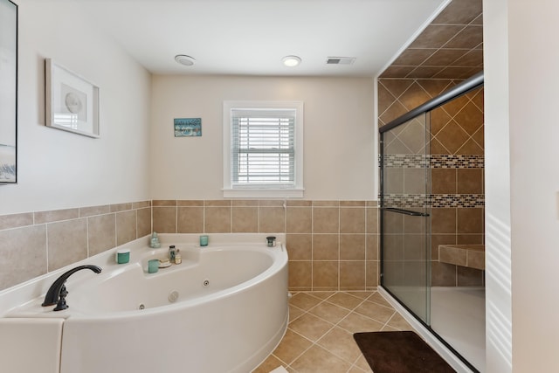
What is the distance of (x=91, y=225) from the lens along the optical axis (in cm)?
167

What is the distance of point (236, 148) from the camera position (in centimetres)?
259

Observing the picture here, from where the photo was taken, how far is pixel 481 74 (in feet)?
3.96

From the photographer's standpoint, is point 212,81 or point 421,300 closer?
point 421,300

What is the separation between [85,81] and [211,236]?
165 cm

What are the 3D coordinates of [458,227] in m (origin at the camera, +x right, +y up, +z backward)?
(1.97, -0.45, -2.59)

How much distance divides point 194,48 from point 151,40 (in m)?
0.33

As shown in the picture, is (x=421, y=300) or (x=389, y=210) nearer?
(x=421, y=300)

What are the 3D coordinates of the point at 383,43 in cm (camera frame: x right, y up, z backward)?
(88, 120, -198)

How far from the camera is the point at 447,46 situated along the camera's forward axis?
1.98 meters

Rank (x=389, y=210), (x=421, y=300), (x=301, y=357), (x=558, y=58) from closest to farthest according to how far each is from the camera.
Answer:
(x=558, y=58)
(x=301, y=357)
(x=421, y=300)
(x=389, y=210)

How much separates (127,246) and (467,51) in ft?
11.3

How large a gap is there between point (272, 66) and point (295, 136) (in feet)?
2.39

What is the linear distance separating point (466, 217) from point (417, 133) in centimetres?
132

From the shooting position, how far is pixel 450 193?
260cm

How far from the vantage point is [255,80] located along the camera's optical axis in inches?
100

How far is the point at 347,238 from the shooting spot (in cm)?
256

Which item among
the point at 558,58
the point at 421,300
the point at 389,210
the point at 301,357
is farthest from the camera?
the point at 389,210

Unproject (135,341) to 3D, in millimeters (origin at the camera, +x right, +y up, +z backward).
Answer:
(-663, -717, -1085)

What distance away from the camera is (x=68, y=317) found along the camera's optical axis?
1074mm

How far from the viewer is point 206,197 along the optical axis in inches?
99.7

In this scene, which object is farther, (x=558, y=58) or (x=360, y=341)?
(x=360, y=341)

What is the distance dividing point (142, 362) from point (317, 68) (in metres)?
2.59
